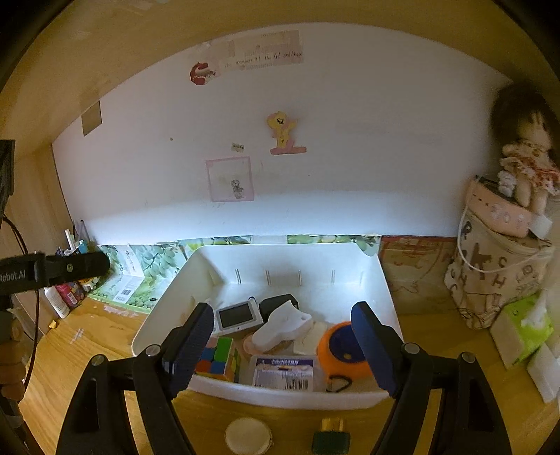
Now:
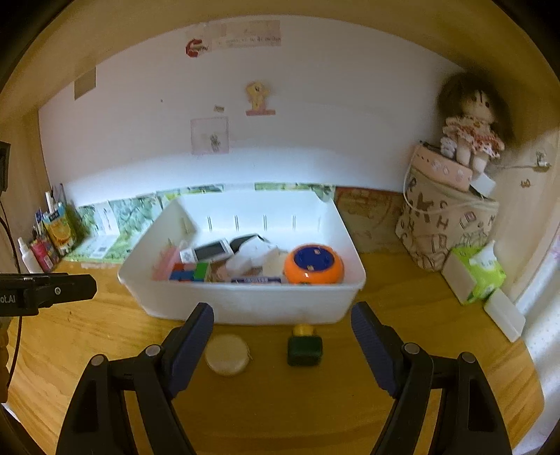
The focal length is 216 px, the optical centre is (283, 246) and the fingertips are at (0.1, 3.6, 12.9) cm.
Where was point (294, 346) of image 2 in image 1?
[319, 443]
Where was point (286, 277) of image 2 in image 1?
[319, 361]
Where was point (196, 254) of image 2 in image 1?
[221, 318]
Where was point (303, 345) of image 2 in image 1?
[329, 443]
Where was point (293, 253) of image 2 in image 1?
[328, 334]
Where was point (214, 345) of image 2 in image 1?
[235, 426]
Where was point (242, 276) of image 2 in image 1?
[271, 354]
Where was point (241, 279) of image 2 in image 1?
[268, 360]
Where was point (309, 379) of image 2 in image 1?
out of view
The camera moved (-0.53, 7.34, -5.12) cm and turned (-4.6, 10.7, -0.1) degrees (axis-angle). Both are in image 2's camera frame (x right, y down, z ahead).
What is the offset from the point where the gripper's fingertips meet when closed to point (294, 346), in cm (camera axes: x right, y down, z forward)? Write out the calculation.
Match in image 1: (319, 443)
Lens distortion: too large to triangulate
Depth by eye ≈ 21.2 cm
Right of the camera ≈ 1.2 cm
Down from the camera ≈ 10.5 cm
From the fingertips = (right, down, depth) - fingertips = (1.2, 10.5, 21.2) - (0.1, 3.6, 12.9) = (1.1, 6.9, 8.3) cm
Is that point where the fingertips would close? no
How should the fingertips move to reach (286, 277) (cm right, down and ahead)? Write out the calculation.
Match in image 1: (319, 361)
Lens distortion: too large to triangulate
Depth by eye ≈ 28.3 cm
Right of the camera = (x - centre x) × depth / focal length = (286 - 283) × 28.3 / 216 = 0.4 cm
Down from the camera = (y - centre y) × depth / focal length = (277 - 246) × 28.3 / 216 = 4.1 cm
From the fingertips = (right, down, depth) - fingertips = (0.4, 4.1, 28.3) - (0.1, 3.6, 12.9) = (0.3, 0.5, 15.4) cm
Is that point where the fingertips would close? no
